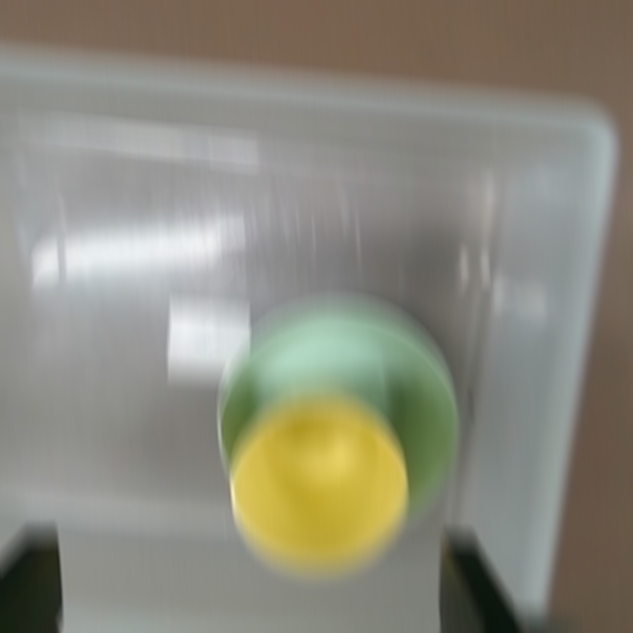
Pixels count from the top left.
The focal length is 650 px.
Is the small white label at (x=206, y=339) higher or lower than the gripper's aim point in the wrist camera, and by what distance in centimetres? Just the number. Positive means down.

-4.1

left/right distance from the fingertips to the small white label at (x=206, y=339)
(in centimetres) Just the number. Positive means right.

-3.8

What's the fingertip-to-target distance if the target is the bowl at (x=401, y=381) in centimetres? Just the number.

21.2

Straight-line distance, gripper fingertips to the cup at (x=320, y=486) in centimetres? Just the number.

19.3

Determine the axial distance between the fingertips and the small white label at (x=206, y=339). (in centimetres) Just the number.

20.4

